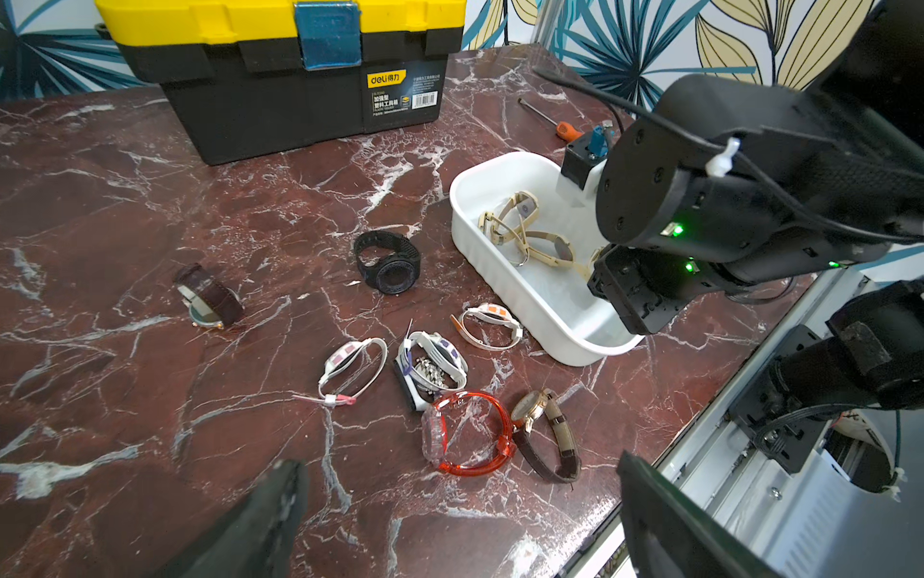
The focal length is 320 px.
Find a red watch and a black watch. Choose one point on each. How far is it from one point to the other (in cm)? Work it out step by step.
Red watch: pixel (469, 435), depth ≈ 28.7 cm
Black watch: pixel (389, 262), depth ≈ 31.4 cm
Difference across the image ≈ 16.5 cm
Depth difference = 31.4 − 28.7 = 2.7 cm
Total distance = √(difference across the image² + depth difference²) = √(16.5² + 2.7²) = 16.7 cm
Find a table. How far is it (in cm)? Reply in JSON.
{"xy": [125, 200], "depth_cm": 34.6}
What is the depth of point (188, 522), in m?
0.223
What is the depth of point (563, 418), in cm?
29.0
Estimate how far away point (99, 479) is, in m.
0.226
